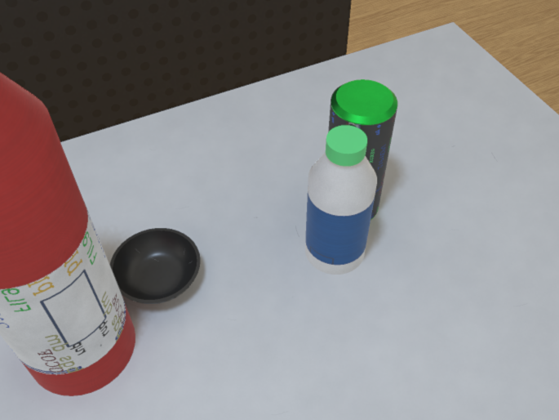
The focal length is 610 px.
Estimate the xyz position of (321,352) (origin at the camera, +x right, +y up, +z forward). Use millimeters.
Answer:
(34, -115, 488)

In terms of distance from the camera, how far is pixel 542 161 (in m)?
0.622

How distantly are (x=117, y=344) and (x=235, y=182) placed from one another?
0.706 feet

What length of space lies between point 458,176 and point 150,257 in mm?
311

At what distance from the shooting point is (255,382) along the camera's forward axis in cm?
47.2

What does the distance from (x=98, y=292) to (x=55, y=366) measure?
0.229 ft

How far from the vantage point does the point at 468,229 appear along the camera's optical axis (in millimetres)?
567

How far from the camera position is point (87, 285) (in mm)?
388

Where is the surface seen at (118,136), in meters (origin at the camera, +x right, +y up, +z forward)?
(-0.174, 0.079, 0.651)

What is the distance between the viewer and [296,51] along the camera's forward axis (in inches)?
41.41

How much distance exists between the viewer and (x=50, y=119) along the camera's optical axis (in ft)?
1.059

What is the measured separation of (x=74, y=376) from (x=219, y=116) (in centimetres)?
33.2

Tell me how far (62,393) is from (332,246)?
24.3 centimetres

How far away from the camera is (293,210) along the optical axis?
1.914 feet

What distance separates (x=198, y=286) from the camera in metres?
0.529

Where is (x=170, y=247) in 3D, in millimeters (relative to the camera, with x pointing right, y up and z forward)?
(-99, -34, 544)

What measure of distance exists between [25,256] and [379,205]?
338 millimetres

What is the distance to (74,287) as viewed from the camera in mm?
376
